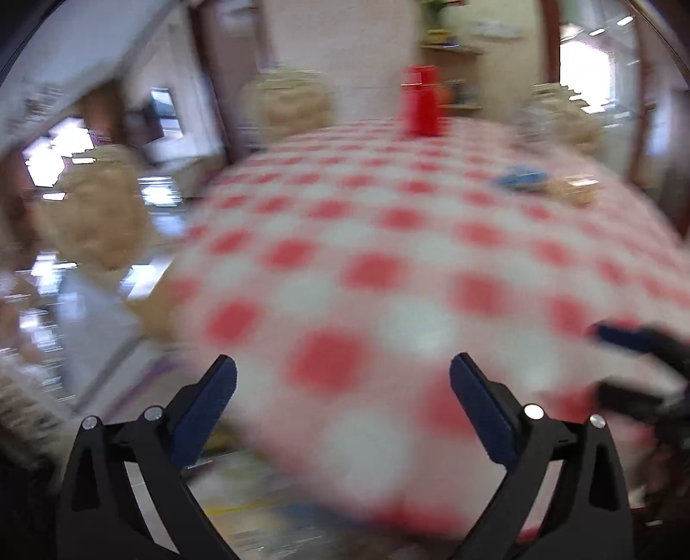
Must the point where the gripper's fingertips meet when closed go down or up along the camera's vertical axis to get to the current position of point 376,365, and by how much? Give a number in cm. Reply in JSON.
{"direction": "down", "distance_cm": 3.1}

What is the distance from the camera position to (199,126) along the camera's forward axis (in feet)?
7.076

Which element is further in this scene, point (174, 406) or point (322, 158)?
point (322, 158)

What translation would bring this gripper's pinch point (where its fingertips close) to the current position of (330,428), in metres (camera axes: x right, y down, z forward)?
(-0.009, 0.069, 0.040)

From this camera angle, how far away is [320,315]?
0.817 ft

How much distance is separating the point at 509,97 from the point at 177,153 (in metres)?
3.621

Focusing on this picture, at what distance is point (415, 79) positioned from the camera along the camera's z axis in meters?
0.599

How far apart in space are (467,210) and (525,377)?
26.9 centimetres

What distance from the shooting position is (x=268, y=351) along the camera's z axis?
0.225 metres

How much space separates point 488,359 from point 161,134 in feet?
13.396

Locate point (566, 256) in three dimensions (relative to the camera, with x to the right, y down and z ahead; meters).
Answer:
(0.303, -0.037, 0.267)

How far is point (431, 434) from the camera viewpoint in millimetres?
157

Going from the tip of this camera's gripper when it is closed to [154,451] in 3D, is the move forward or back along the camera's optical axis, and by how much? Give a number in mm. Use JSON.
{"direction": "back", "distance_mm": 85}

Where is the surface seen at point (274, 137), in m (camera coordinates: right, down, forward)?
(-0.345, -0.731, 1.153)

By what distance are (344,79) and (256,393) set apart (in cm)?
168.6

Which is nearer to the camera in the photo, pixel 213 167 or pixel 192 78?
pixel 192 78

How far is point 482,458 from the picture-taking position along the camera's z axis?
0.444 feet

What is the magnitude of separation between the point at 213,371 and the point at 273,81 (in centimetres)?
148.1

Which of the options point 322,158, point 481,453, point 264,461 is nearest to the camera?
point 481,453

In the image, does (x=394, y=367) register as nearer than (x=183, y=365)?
Yes

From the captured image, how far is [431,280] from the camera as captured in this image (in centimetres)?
26.7

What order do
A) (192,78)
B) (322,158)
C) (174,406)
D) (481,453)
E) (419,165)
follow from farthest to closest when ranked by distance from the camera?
(192,78), (322,158), (419,165), (481,453), (174,406)

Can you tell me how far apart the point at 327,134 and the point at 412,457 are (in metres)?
0.933

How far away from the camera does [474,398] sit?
0.280ft

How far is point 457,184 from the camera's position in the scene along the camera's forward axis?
1.415ft

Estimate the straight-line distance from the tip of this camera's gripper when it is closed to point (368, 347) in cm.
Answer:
9.1

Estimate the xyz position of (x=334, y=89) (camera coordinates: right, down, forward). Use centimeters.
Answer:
(-5.3, -111.7, 123.5)
